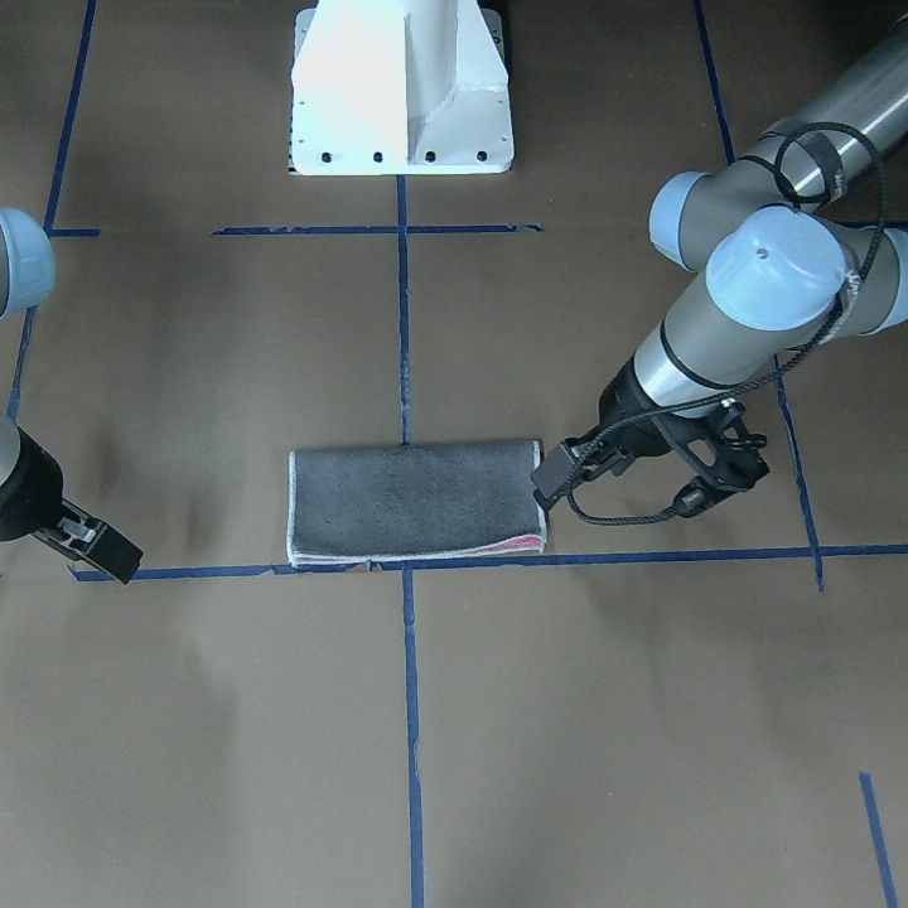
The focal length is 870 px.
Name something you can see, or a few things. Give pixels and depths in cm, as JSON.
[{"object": "pink towel with grey back", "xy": [348, 505], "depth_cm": 84.6}, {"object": "white base mounting plate", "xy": [378, 86], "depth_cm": 99.9}]
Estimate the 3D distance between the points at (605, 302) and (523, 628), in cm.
38.2
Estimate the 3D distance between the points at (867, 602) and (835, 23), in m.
0.805
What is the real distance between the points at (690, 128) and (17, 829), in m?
1.031
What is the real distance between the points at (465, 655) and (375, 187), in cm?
55.7
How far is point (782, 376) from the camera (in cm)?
93.5
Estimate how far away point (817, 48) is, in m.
1.144
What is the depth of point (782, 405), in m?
0.926
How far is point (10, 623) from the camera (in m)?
0.793
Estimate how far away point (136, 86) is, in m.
1.067
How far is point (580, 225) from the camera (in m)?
1.011
